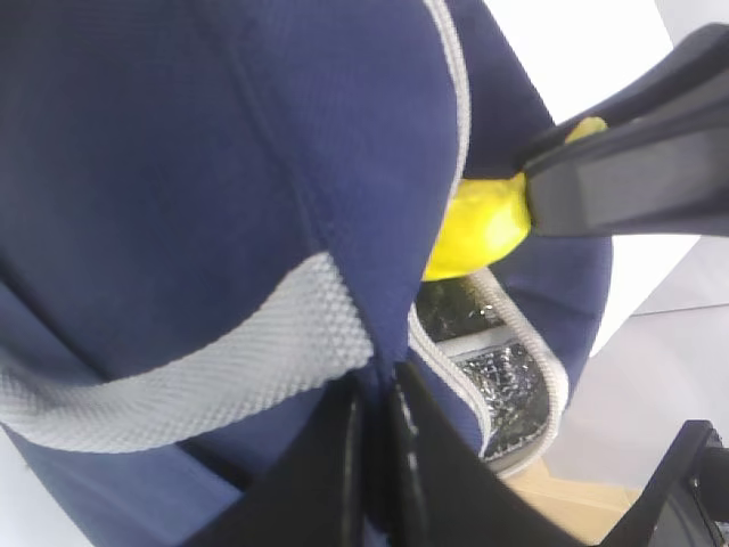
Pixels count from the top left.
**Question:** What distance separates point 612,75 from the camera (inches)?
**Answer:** around 23.3 in

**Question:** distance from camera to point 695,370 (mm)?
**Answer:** around 961 mm

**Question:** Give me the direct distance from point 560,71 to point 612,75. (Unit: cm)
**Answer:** around 9.4 cm

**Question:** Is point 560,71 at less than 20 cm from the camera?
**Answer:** no

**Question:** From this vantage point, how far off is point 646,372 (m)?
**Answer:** around 1.050 m

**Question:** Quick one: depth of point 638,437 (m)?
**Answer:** around 1.137 m

